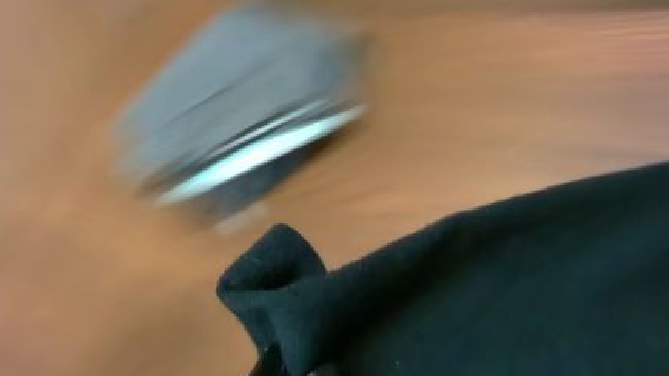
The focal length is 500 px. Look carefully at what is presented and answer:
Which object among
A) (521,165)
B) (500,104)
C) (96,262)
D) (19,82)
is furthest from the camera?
(19,82)

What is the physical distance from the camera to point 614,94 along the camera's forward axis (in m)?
0.490

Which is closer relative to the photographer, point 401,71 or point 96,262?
point 401,71

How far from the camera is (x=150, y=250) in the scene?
0.647m

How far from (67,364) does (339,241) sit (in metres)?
0.397

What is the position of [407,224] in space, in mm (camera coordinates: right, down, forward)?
(73, 37, 515)

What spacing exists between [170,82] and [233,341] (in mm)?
350

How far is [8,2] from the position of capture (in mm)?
759

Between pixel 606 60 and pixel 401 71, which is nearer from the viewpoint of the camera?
pixel 606 60

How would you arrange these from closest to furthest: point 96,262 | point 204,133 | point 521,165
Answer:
point 521,165 → point 204,133 → point 96,262

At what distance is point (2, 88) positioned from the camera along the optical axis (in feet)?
2.568

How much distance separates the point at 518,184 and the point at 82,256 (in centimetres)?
58.9

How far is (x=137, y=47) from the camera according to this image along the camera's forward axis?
89.8cm

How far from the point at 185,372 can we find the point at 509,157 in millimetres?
409

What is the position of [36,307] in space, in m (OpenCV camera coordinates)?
(-0.433, 0.174, 0.692)

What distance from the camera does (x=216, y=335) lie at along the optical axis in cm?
54.6

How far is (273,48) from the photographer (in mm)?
602

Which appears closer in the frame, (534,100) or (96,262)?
(534,100)

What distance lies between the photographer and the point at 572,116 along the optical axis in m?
0.496

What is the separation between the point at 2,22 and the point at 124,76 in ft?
0.665

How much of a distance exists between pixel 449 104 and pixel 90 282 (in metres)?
0.526

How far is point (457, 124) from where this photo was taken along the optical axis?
0.546 metres

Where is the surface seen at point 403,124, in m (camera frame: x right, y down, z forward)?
(0.076, -0.072, 0.574)
